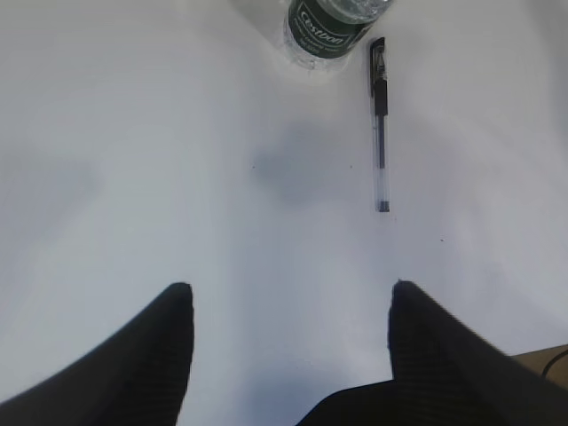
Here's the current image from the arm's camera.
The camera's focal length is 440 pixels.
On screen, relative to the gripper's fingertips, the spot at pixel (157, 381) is lower.
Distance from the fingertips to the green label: 241 mm.
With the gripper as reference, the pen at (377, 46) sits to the right.
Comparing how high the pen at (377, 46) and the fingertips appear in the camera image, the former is higher.
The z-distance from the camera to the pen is 381 mm.
